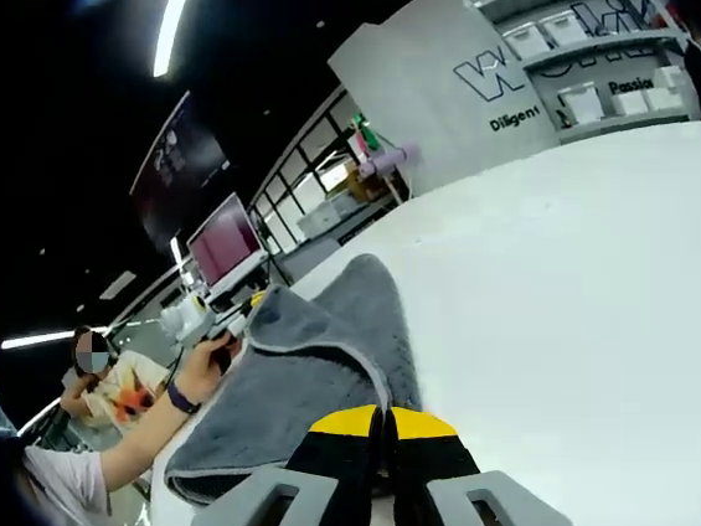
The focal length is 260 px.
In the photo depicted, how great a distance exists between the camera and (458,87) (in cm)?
198.1

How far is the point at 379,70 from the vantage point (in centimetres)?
224.4

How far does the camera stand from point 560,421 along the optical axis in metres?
0.07

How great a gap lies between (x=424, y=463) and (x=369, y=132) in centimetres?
271.7

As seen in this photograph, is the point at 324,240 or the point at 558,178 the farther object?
the point at 324,240

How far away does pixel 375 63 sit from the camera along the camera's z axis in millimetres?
2221

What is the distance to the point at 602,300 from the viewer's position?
0.357 feet

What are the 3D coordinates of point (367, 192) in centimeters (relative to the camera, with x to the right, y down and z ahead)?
(18.6, -79.7, 290.3)

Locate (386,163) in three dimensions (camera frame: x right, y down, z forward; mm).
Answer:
(318, -944, 2329)

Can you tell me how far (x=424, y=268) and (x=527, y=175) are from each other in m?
0.38

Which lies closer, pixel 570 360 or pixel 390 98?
pixel 570 360

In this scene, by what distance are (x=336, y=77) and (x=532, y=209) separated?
3.84 metres

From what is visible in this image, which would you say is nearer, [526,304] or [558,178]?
[526,304]

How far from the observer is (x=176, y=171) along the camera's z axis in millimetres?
741

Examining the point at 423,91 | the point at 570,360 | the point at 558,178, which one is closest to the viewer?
the point at 570,360

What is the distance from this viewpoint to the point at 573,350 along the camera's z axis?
10.0 centimetres

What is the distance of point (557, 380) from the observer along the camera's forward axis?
94 mm

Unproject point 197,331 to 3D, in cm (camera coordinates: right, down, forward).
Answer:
(-23.9, 9.9, 34.7)

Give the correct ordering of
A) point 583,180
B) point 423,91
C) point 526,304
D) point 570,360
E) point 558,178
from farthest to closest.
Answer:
point 423,91 > point 558,178 > point 583,180 > point 526,304 > point 570,360

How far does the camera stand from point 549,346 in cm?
11.5

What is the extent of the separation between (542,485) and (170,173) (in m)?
1.10

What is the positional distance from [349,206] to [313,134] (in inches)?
88.47

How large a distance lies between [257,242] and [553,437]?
2.931ft
